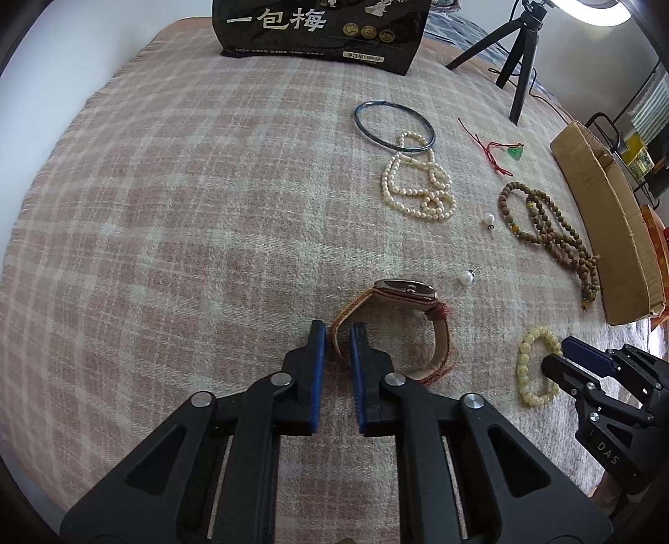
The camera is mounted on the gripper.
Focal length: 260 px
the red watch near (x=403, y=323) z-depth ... 13 cm
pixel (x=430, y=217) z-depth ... 16 cm
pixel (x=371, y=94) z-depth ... 21 cm
